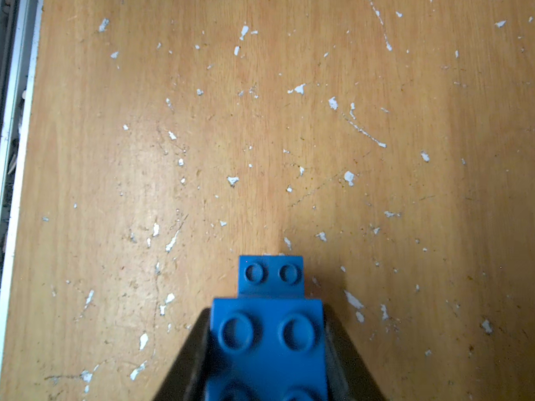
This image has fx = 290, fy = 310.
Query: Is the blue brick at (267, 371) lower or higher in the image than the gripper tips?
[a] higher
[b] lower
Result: [b] lower
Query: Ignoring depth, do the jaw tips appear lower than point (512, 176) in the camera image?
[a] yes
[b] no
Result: [a] yes
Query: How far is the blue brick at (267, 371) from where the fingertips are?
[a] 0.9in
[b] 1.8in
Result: [a] 0.9in
